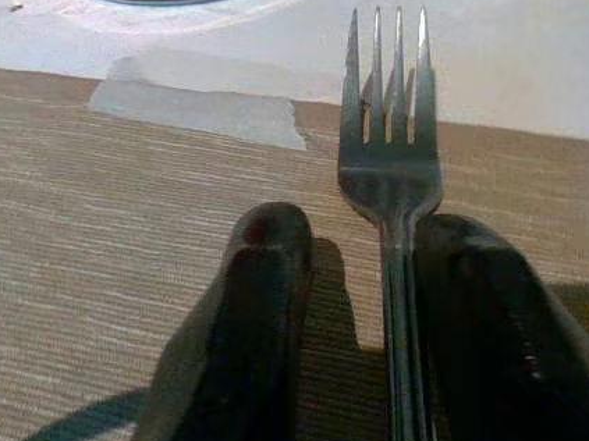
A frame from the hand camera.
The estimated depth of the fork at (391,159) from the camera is 142 millimeters.
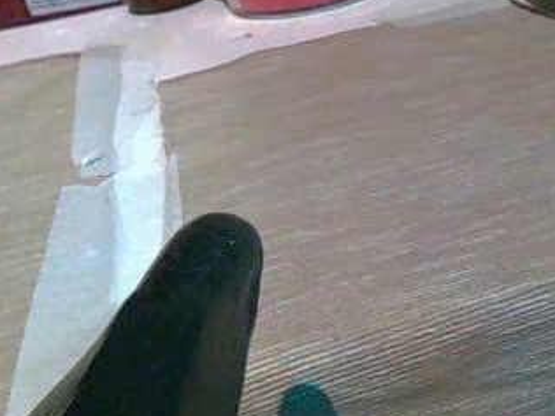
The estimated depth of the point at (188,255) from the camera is 91 millimeters.
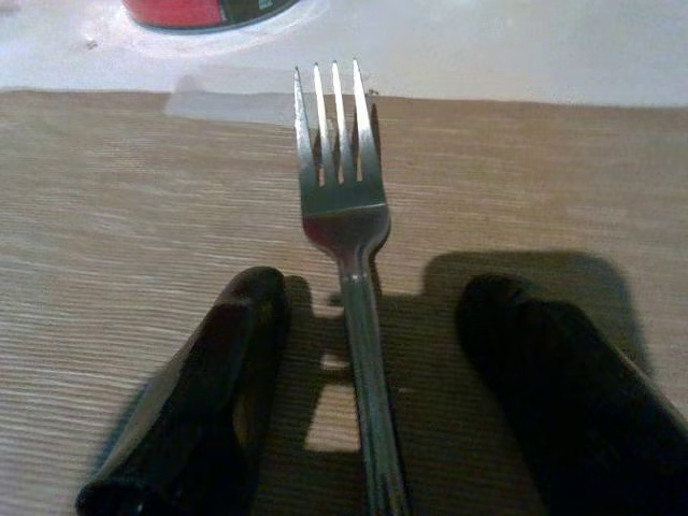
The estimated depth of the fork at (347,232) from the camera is 123 millimeters.
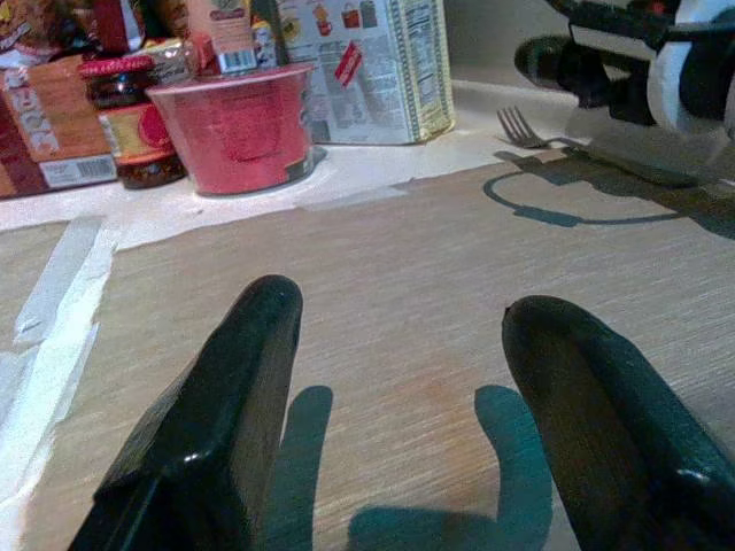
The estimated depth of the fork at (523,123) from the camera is 433 millimeters.
